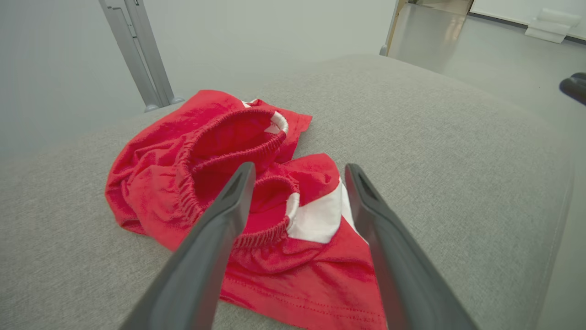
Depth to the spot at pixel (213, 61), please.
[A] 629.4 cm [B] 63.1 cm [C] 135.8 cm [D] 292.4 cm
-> [B]
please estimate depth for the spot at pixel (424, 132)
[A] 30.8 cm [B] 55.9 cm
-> [A]
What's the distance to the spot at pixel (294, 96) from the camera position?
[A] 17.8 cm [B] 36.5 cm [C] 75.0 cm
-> [B]
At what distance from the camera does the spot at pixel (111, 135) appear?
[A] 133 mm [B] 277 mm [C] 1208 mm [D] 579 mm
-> [B]
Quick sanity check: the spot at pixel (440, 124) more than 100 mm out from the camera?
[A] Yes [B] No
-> [A]
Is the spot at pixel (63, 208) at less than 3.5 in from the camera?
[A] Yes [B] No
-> [B]
